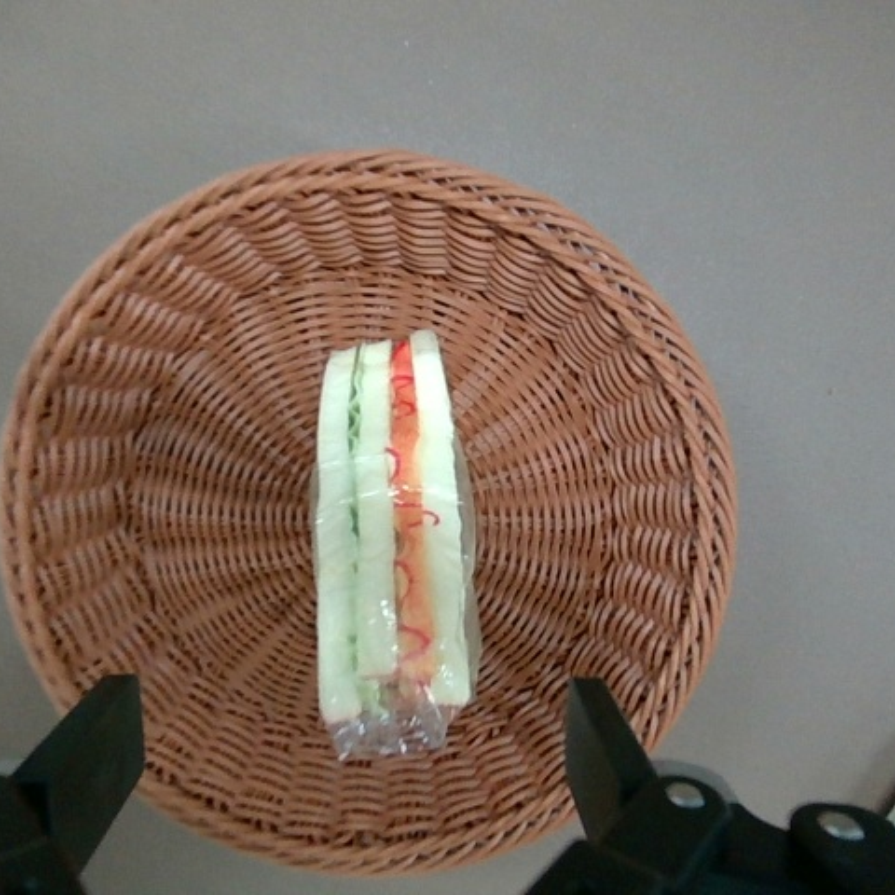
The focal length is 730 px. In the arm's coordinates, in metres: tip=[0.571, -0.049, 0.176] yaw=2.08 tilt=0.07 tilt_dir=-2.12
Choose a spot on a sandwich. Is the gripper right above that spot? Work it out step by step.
Sandwich: at (390, 541)
Spot straight below the gripper: (378, 607)
Error right in the image ≈ 0.004 m
Error up in the image ≈ 0.019 m
Image right, in the arm's axes = (cos(yaw), sin(yaw)) = (cos(2.08), sin(2.08)) = (-0.487, 0.873)
Image up, in the arm's axes = (-sin(yaw), cos(yaw)) = (-0.873, -0.487)
Move = error right · image right + error up · image up = 0.004 · (-0.487, 0.873) + 0.019 · (-0.873, -0.487) = (-0.019, -0.006) m
Target = tip + move = (0.571, -0.049) + (-0.019, -0.006) = (0.552, -0.055) m
Length of the move = √((-0.019)² + (-0.006)²) = 0.01992 m
Lined up (within 0.02 m)? 0.01992 < 0.02, so yes
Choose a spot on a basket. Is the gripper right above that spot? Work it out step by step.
Basket: at (168, 371)
Spot straight below the gripper: (378, 607)
Error right in the image ≈ -0.100 m
Error up in the image ≈ 0.074 m
Image right, in the arm's axes = (cos(yaw), sin(yaw)) = (cos(2.08), sin(2.08)) = (-0.487, 0.873)
Image up, in the arm's axes = (-sin(yaw), cos(yaw)) = (-0.873, -0.487)
Move = error right · image right + error up · image up = -0.100 · (-0.487, 0.873) + 0.074 · (-0.873, -0.487) = (-0.016, -0.123) m
Target = tip + move = (0.571, -0.049) + (-0.016, -0.123) = (0.555, -0.172) m
Length of the move = √((-0.016)² + (-0.123)²) = 0.124 m
Lined up (within 0.02 m)? 0.124 ≥ 0.02, so no
